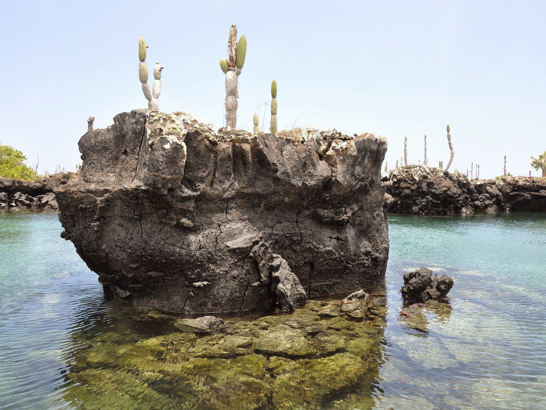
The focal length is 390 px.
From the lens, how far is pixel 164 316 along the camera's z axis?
26.1ft

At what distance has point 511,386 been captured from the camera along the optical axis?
5474 millimetres

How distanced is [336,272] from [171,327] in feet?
13.9

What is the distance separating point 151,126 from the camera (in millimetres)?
7474

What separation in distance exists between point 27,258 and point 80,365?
413 inches

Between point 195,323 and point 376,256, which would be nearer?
point 195,323

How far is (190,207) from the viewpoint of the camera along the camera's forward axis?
7.82 meters

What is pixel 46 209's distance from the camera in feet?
132

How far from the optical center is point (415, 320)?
8124mm

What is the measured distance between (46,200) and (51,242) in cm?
2718

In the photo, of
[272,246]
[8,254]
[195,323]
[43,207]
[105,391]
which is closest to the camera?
[105,391]

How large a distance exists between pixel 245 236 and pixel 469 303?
18.8 feet

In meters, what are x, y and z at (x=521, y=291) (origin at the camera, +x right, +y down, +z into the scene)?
(6.80, 2.36, 10.67)

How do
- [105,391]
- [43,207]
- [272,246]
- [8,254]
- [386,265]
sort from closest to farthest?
[105,391], [272,246], [386,265], [8,254], [43,207]

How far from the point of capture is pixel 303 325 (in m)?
7.50

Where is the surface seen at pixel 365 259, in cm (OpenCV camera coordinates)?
(241, 142, 1019)

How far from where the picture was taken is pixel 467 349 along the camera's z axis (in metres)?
6.70

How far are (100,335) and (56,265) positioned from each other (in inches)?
305

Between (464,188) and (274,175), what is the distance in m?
40.3

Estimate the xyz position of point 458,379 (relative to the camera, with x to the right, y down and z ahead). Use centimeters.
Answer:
(267, 251, 562)

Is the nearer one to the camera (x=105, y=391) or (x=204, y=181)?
(x=105, y=391)

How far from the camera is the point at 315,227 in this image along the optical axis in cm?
938

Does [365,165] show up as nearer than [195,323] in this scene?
No
